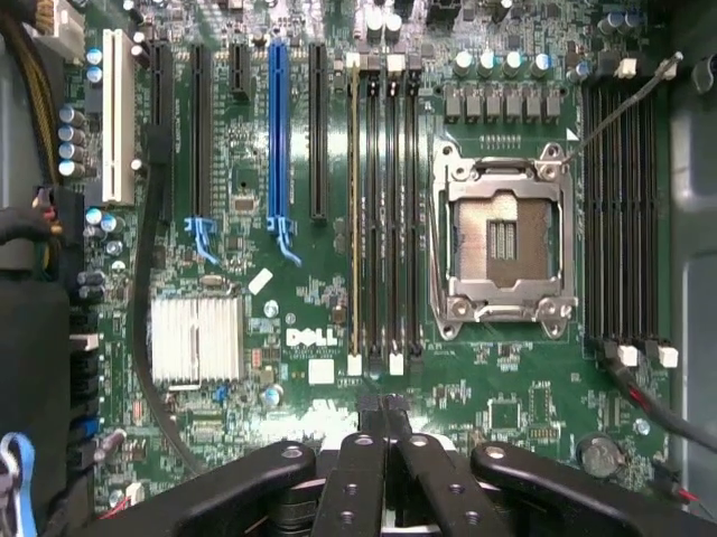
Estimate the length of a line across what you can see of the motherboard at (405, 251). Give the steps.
Real size ≈ 30.8 cm
Opposite edges: (86, 255), (668, 248)
Size in the image = √((668 − 86)² + (255 − 248)²) = 582 px
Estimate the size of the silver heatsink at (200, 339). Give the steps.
Real size ≈ 4.6 cm
Opposite edges: (151, 341), (241, 339)
Size in the image = √((241 − 151)² + (341 − 339)²) = 90 px
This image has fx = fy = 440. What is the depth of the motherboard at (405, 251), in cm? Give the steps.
Distance = focal length × real size / size in the image = 440 × 30.8 / 582 = 23.3 cm
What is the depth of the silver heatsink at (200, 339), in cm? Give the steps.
Distance = focal length × real size / size in the image = 440 × 4.6 / 90 = 22.5 cm
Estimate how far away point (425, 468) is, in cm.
9.4
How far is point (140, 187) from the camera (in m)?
0.231
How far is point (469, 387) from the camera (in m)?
0.232
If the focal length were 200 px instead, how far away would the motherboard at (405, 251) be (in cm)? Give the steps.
Distance = focal length × real size / size in the image = 200 × 30.8 / 582 = 10.6 cm
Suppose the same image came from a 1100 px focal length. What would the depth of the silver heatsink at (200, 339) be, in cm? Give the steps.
Distance = focal length × real size / size in the image = 1100 × 4.6 / 90 = 56.2 cm
